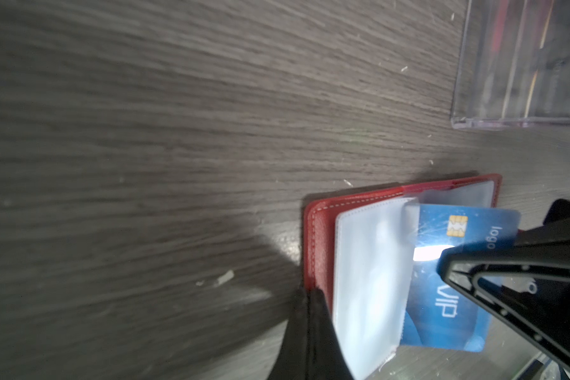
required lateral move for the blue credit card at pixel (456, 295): right
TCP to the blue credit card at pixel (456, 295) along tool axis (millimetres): 19
